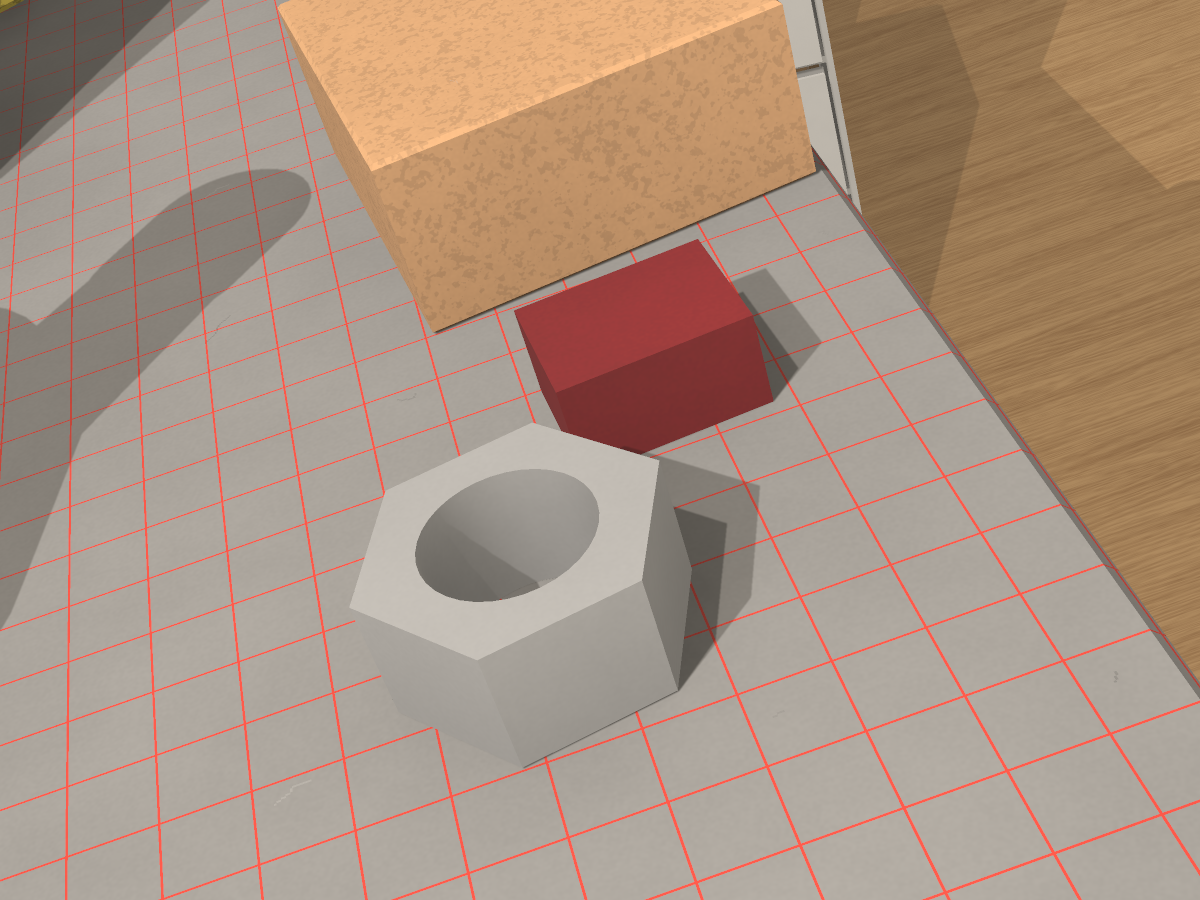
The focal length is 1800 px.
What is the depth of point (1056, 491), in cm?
24.4
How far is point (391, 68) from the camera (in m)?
0.313
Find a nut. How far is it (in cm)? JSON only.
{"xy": [549, 635], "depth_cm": 21.8}
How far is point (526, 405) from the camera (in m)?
0.287
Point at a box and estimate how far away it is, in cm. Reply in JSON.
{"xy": [546, 129], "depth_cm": 29.5}
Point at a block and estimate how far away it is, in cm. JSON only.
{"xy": [647, 352], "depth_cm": 26.2}
